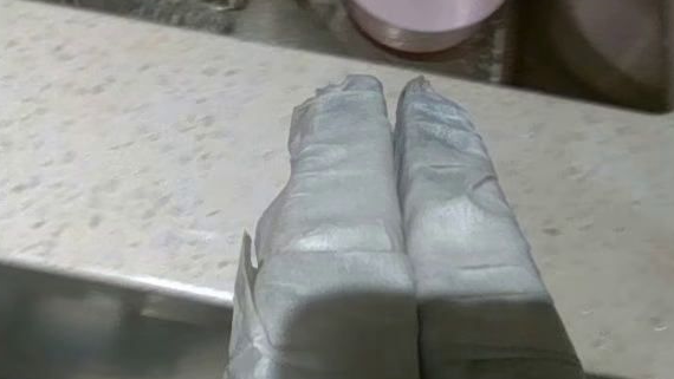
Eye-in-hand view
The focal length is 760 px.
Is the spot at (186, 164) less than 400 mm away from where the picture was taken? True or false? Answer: True.
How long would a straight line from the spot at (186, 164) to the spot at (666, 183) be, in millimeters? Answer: 173
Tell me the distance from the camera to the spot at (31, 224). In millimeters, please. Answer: 251
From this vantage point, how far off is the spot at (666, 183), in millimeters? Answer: 278
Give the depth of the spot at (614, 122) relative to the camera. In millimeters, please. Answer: 287
